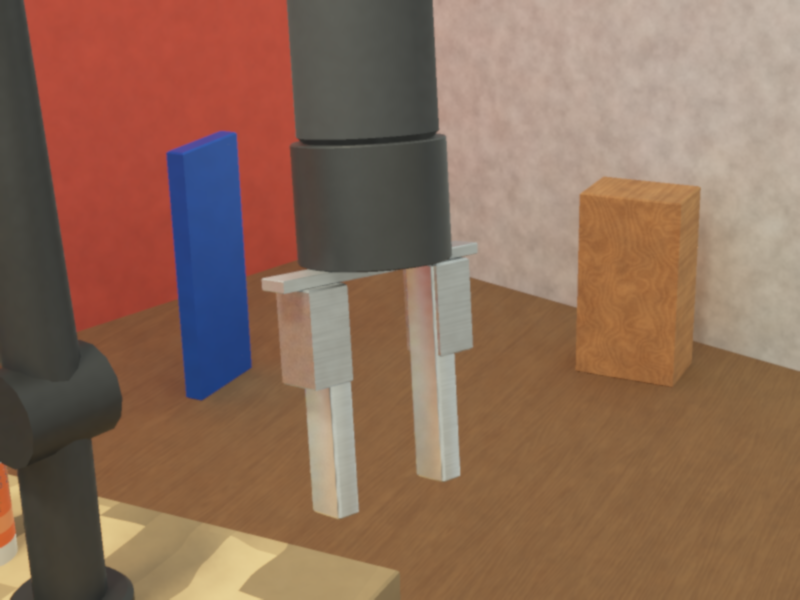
Question: Is the spot at pixel (482, 393) nearer to the camera than the spot at pixel (502, 162), or the other way round?
Answer: spot at pixel (482, 393)

Question: distance camera the spot at pixel (781, 434)
Report lengths in centimeters. Just the number.
Answer: 322

Question: Tell me the distance from the viewpoint to the spot at pixel (251, 78). Report lengths in centimeters. Just the number.
Answer: 418

Question: Estimate the distance from the camera to the spot at pixel (416, 123). Report lengths in centimeters. Just the number.
Answer: 66

Question: I'd like to know which is nearer the camera: the spot at pixel (355, 321) or the spot at pixel (661, 515).
Answer: spot at pixel (661, 515)

